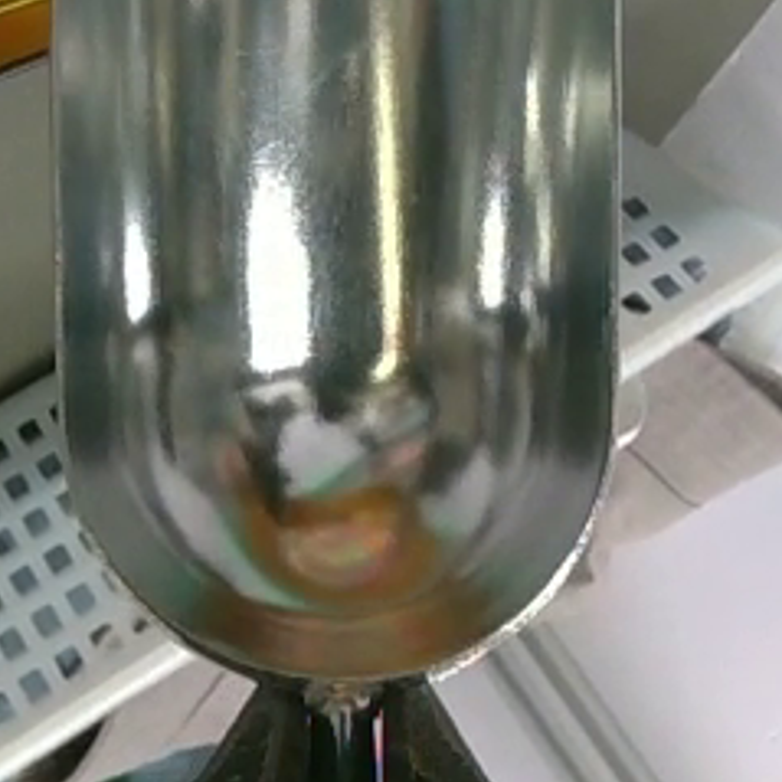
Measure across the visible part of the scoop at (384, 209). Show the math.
True size: about 4.9 cm
Edge pixels: (60, 209), (616, 209)
Size in the image = 616 - 60 = 556 px
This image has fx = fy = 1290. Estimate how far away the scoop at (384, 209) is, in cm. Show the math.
Depth = focal length * true size / size in the image = 1290 * 4.9 / 556 = 11.4 cm
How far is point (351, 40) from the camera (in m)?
0.107
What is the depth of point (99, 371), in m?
0.114
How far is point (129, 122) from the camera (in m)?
0.110
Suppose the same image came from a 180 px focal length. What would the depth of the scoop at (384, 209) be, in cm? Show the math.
Depth = focal length * true size / size in the image = 180 * 4.9 / 556 = 1.6 cm
